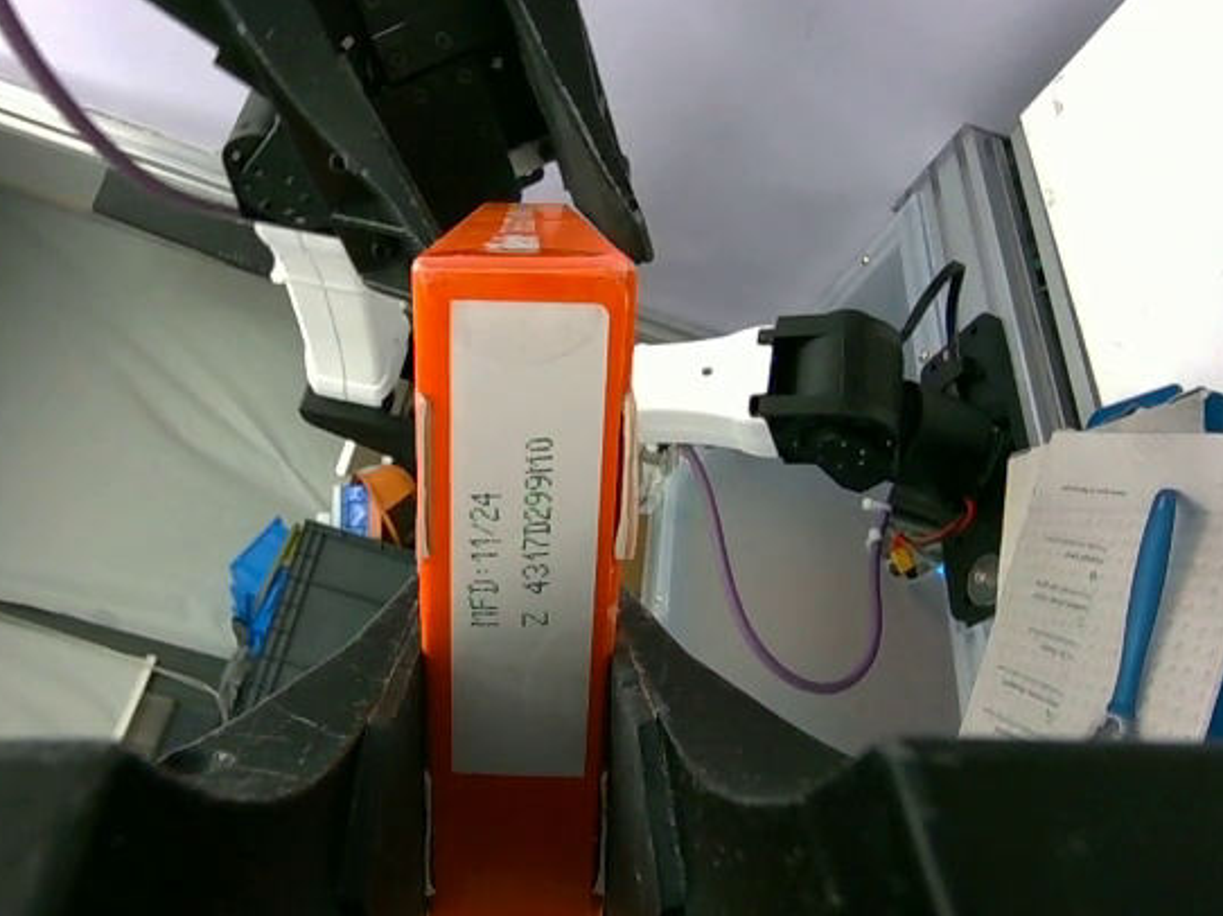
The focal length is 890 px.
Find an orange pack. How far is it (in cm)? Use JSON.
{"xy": [522, 294], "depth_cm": 9.3}
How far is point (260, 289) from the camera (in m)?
3.19
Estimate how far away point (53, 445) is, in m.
2.71
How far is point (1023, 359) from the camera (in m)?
0.53
